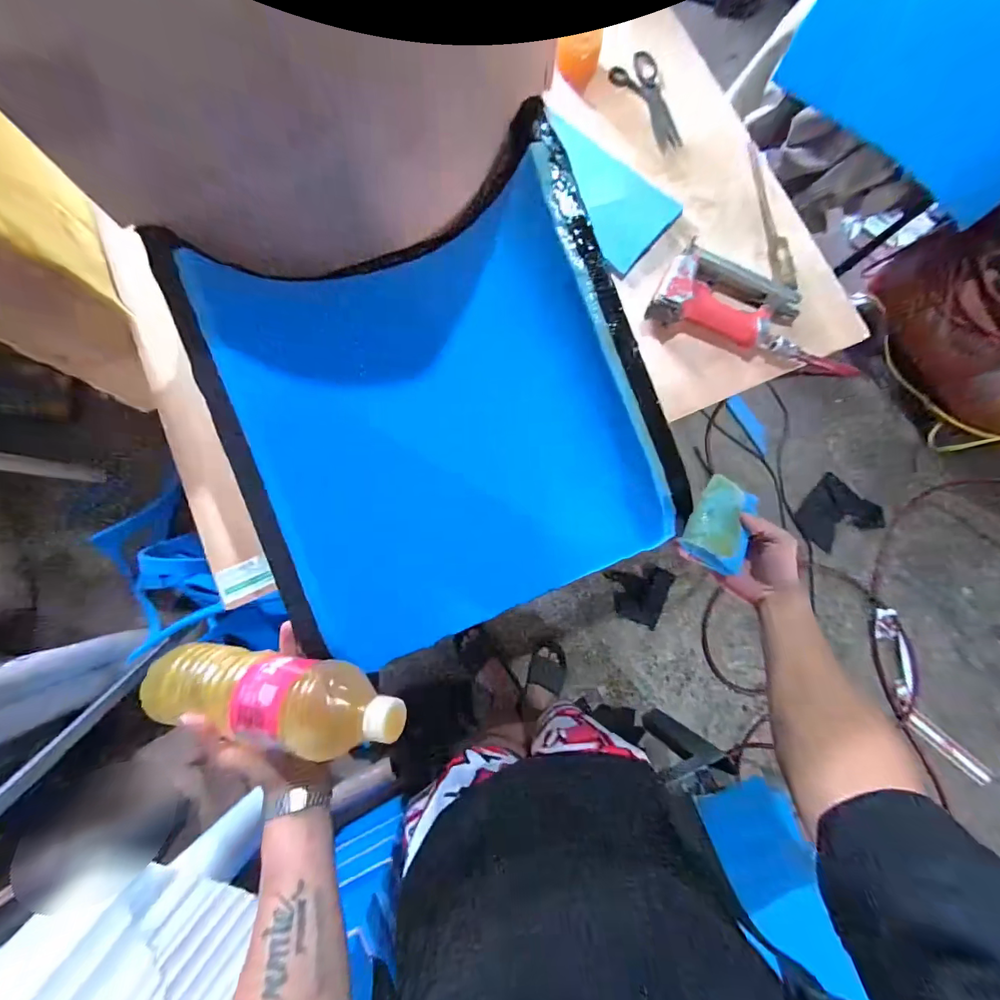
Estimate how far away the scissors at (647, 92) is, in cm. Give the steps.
Opposite edges: (618, 66), (671, 149)
Actual span across the line of sight ~ 16.4 cm
Apparent span = sqrt((671 - 618)**2 + (149 - 66)**2) = 98 px
Focal length ~ 430 px
Distance from the camera = focal length * actual span / apparent span = 430 * 16.4 / 98 = 72.0 cm
